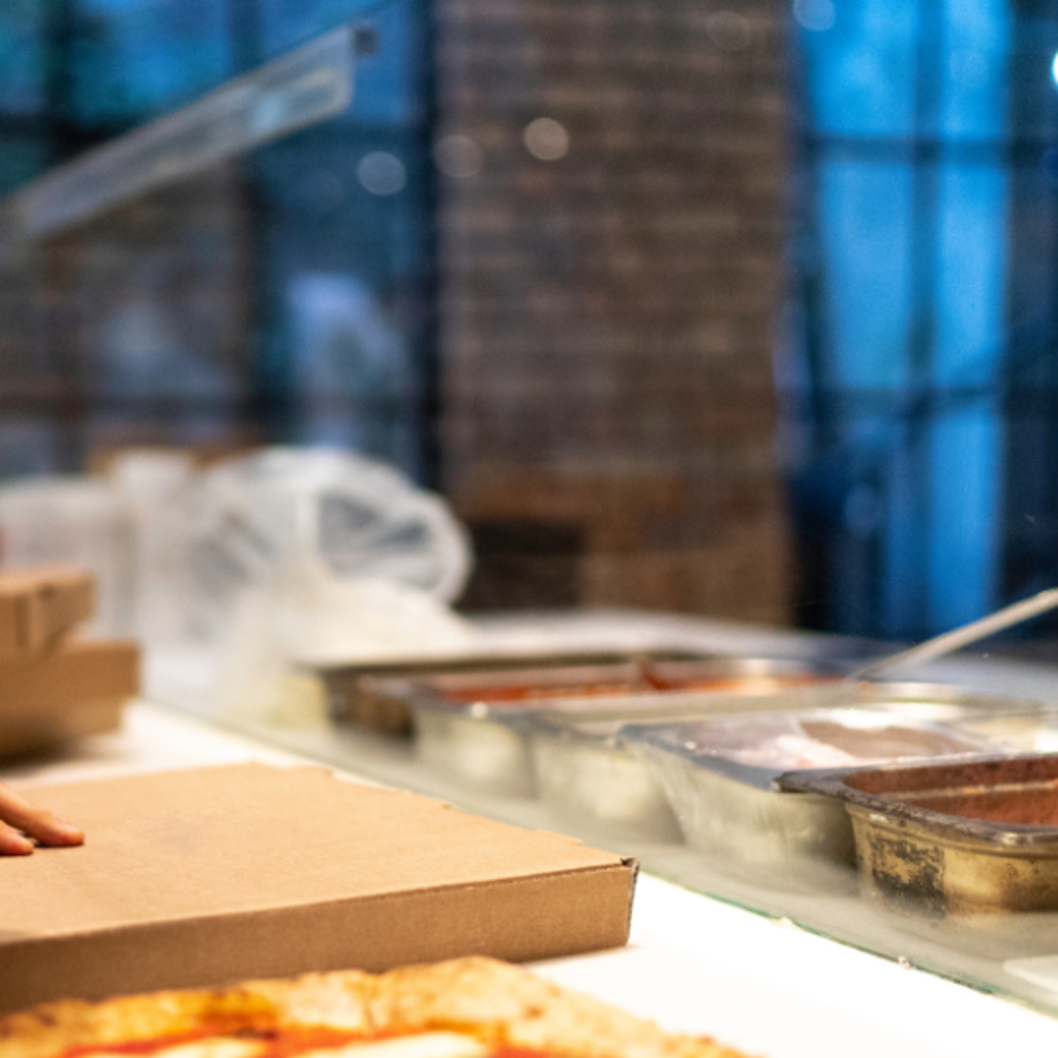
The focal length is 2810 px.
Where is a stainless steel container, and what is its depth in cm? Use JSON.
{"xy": [634, 793], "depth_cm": 139.0}
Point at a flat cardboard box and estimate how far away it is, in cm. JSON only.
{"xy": [175, 899], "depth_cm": 109.0}
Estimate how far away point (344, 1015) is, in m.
1.021
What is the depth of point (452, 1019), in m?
1.016
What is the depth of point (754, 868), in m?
1.278
